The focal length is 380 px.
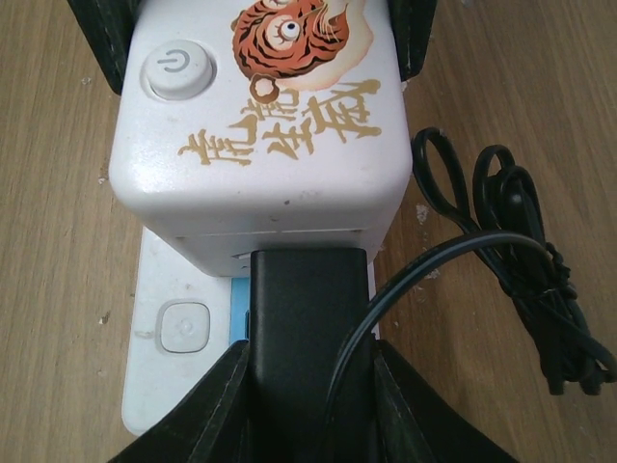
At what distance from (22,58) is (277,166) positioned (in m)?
0.199

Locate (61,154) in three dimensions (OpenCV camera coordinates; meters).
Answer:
(-0.114, -0.036, 0.171)

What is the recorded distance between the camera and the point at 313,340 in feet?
0.269

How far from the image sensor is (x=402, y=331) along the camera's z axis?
0.490 feet

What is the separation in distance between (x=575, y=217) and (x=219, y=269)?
15.5 centimetres

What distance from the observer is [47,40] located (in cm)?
19.1

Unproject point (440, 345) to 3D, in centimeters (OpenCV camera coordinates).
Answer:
(5.1, 4.4, 14.8)

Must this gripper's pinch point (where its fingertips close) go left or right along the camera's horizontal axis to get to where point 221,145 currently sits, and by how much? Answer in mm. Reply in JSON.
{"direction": "left", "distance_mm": 16}

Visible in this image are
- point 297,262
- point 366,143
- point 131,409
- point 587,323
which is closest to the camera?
point 366,143

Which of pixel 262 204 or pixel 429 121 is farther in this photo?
pixel 429 121

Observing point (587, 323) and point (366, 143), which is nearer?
point (366, 143)

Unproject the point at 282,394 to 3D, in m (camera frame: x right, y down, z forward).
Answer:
(-0.006, 0.034, 0.079)

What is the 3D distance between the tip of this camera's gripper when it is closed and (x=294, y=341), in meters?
0.017

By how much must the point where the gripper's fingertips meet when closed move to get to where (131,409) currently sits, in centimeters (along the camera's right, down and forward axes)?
(-6.2, 2.7, 3.2)

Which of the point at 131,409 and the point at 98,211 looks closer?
the point at 131,409

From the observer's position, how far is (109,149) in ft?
0.566

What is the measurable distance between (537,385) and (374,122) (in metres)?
0.133

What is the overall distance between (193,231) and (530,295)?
0.332 feet

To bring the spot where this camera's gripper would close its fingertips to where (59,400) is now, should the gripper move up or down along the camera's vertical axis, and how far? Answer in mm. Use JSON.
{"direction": "down", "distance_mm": 30}

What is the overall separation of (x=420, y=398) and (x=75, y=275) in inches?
5.81

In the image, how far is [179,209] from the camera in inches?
2.67

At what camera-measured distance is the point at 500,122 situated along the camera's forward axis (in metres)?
0.180

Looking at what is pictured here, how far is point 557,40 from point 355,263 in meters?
0.194

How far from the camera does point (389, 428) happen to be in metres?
0.074

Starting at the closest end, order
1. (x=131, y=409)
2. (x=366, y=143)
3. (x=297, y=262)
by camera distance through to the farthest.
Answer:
(x=366, y=143)
(x=297, y=262)
(x=131, y=409)

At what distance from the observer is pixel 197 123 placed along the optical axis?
69 millimetres

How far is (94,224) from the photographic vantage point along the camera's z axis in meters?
0.161
